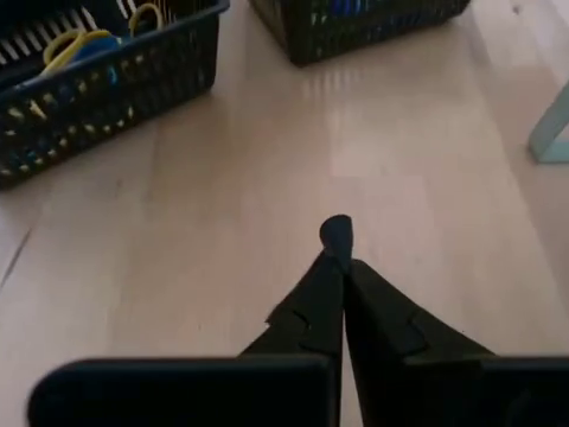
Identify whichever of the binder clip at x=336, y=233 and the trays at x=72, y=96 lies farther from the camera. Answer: The trays
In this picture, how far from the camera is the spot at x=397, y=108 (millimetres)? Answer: ~219 mm
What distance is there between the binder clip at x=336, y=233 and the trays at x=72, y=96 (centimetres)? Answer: ~13.8 cm
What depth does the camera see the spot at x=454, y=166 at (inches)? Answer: ~7.7 in
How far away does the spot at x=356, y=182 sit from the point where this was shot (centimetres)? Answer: ~19.4 cm
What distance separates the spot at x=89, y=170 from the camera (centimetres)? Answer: ~20.4 cm
